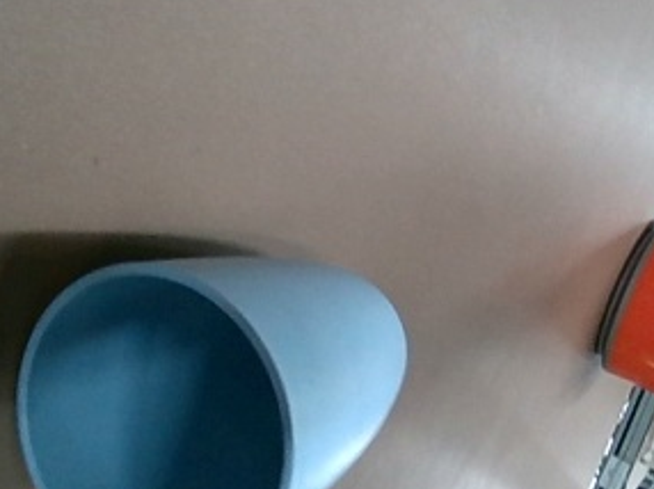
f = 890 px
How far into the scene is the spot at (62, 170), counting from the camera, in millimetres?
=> 219 mm
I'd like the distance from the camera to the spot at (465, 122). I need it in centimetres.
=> 40.7 cm
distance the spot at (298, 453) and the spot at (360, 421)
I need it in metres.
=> 0.044 m
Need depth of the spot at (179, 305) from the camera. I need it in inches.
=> 10.4 in
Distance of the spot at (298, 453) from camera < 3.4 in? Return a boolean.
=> False
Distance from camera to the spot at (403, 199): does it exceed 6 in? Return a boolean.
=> True
